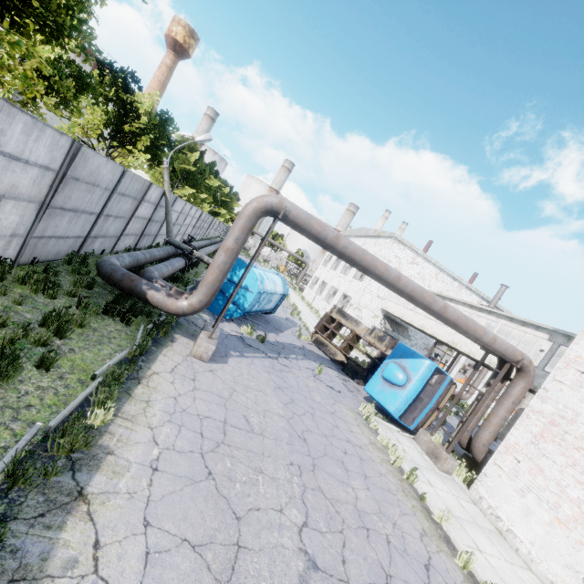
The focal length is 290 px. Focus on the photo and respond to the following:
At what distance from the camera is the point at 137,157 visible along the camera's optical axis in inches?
738

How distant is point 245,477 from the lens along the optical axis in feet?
17.8

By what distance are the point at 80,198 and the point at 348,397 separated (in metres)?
12.3

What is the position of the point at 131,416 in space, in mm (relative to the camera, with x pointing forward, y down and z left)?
(5293, 2258, 2903)

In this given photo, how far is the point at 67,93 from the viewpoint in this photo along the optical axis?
1273 cm

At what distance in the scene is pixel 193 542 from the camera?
12.8 feet

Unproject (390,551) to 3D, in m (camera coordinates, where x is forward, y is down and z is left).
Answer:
(5.71, 5.08, -1.92)

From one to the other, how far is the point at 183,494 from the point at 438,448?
10.5m

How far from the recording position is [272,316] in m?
20.1

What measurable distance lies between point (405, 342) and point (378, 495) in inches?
1007

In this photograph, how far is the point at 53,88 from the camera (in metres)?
12.1

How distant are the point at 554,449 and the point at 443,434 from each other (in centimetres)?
768

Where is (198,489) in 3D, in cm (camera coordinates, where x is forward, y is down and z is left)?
(467, 316, 150)

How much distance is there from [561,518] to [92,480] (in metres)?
11.6

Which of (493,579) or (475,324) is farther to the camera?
(475,324)

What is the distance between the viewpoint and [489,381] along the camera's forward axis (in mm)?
12047

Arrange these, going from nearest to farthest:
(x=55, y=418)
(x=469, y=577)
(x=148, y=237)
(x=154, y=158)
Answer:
(x=55, y=418)
(x=469, y=577)
(x=148, y=237)
(x=154, y=158)

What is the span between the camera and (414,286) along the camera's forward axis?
945cm

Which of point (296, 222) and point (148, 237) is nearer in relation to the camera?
point (296, 222)

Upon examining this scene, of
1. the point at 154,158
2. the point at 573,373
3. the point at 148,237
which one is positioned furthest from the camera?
the point at 154,158

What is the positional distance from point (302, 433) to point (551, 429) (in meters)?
8.04

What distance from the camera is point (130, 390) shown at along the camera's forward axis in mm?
5895

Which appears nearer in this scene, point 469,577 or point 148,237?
point 469,577
